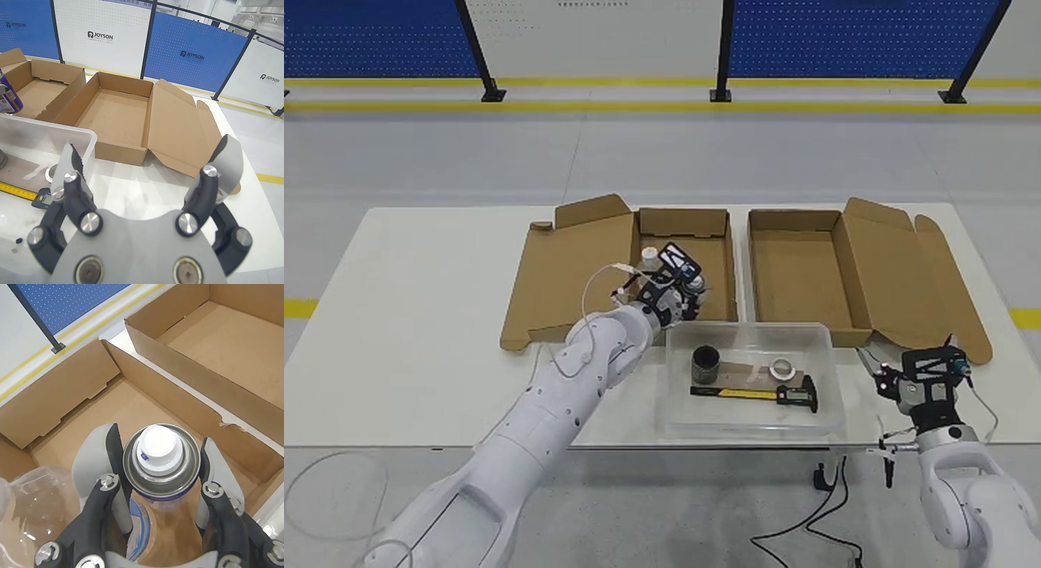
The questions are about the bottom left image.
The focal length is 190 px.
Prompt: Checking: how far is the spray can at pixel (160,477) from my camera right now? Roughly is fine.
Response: 10cm.

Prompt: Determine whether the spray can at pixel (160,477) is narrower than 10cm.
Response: Yes.

